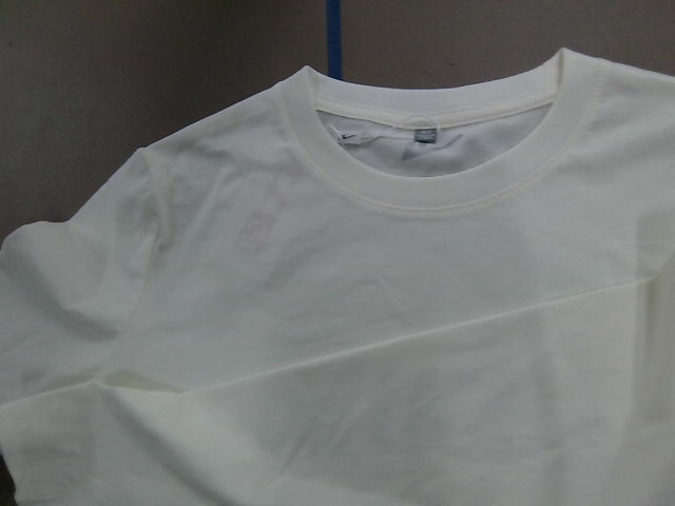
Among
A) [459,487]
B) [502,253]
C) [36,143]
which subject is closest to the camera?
[459,487]

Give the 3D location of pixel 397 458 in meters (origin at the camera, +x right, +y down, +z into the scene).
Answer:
(0.033, 0.117, 0.276)

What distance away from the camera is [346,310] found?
30.3 cm

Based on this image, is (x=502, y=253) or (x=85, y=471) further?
(x=85, y=471)

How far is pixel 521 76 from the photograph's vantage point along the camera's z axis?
1.020ft

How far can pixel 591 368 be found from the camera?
26.8 centimetres

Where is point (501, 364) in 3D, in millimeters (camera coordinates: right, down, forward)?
(92, 64, 277)

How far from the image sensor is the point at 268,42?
355 mm

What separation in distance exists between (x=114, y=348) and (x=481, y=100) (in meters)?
0.292

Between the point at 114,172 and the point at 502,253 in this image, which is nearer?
the point at 502,253

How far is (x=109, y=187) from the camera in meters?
0.357

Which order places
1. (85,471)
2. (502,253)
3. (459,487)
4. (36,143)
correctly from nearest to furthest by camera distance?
1. (459,487)
2. (502,253)
3. (85,471)
4. (36,143)

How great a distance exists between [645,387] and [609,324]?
0.121 ft

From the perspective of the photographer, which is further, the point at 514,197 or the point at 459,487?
the point at 514,197

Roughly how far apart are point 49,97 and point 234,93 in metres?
0.159

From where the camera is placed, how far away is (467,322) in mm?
286

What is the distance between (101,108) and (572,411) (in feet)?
1.252

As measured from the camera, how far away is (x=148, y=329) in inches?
12.84

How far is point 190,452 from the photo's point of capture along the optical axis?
30.1 centimetres

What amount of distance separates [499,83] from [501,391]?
0.191m

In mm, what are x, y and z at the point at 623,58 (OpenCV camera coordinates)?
(176, -119, 300)

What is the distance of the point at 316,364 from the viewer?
0.979 feet

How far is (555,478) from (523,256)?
0.121m
